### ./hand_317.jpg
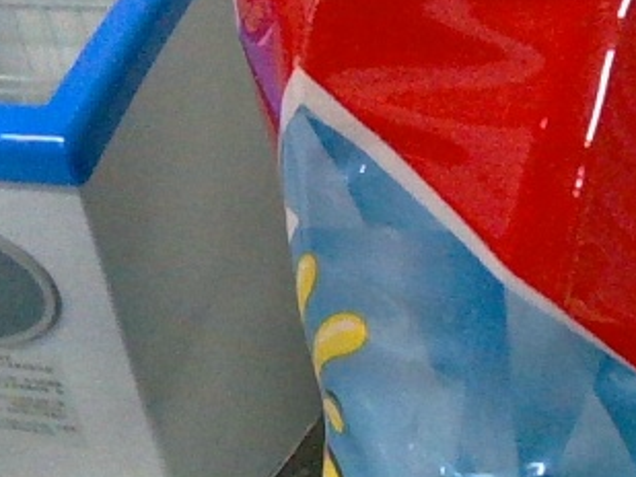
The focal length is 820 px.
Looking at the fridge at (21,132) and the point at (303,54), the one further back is the fridge at (21,132).
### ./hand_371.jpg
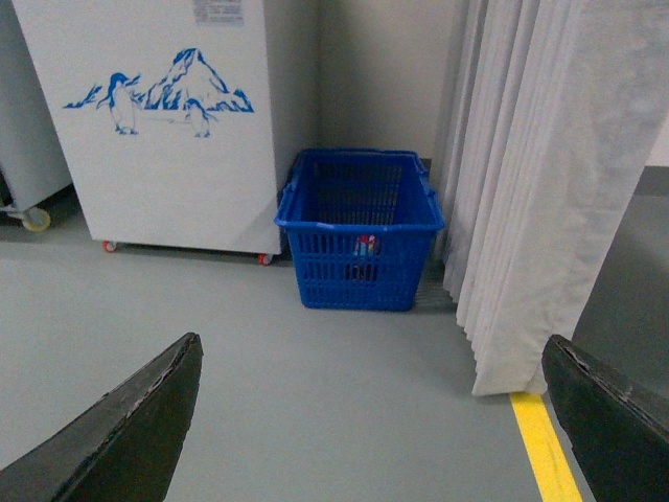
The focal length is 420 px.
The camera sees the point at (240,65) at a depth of 78cm.
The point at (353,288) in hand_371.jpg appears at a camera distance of 89cm.
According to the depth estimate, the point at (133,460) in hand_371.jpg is 7cm from the camera.
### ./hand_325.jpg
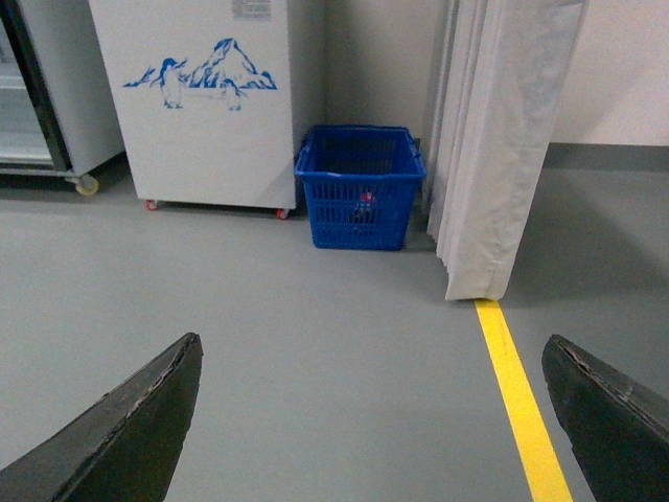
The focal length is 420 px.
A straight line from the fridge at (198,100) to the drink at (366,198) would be 49cm long.
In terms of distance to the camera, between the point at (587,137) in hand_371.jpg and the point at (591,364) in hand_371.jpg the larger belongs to the point at (587,137) in hand_371.jpg.
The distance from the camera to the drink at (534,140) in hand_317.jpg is 6cm.
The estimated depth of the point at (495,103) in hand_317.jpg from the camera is 6cm.
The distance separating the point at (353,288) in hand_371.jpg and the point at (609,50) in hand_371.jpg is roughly 59cm.
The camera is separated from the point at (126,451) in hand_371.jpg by 7cm.
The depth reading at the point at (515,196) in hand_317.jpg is 6cm.
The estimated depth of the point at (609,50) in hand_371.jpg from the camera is 44cm.
